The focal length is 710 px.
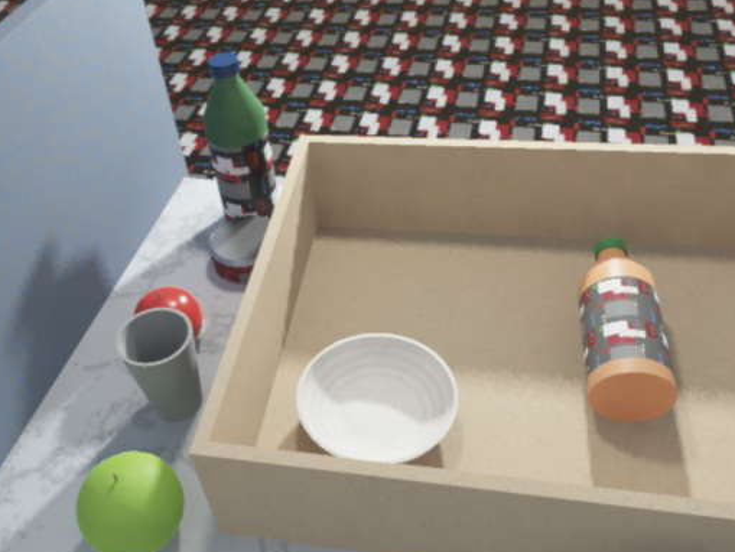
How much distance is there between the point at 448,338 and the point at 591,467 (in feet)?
0.588

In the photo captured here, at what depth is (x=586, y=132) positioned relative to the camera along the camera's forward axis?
2107 millimetres

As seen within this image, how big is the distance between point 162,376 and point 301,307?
19.6 cm

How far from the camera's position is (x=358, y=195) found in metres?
0.802

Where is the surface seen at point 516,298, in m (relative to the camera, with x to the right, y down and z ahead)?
(0.152, 0.024, 0.745)

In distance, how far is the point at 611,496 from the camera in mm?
456

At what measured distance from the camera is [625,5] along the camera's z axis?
8.779 feet

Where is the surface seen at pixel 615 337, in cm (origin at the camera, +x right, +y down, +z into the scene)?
(21.0, 5.3, 61.8)

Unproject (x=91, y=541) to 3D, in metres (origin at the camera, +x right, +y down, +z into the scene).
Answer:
(-0.208, 0.200, 0.513)

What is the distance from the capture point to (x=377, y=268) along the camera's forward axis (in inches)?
30.91

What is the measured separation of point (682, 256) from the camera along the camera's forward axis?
0.781 m

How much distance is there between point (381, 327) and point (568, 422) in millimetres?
199

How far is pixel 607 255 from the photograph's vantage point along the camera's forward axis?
28.13 inches

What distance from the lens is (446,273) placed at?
77.5cm

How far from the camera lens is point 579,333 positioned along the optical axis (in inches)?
27.89

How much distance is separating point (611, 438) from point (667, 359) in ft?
0.269
